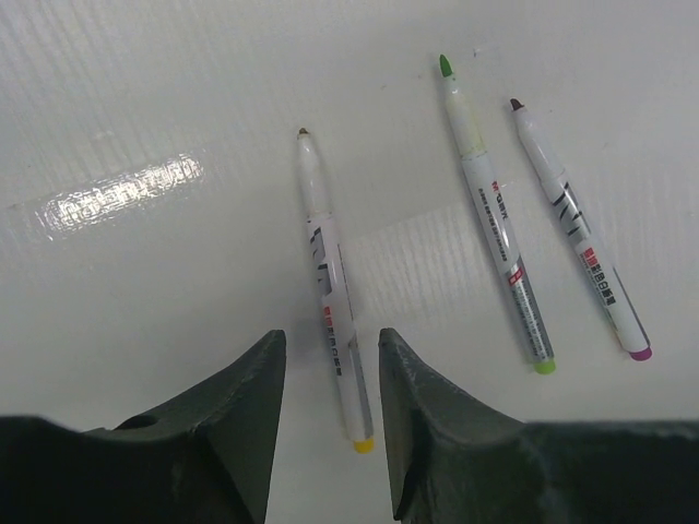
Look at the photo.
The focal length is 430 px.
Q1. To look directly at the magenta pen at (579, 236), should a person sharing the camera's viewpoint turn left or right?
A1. Right

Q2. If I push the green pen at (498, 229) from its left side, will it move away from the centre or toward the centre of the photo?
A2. Away from the centre

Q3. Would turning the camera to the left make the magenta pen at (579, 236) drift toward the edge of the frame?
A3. Yes

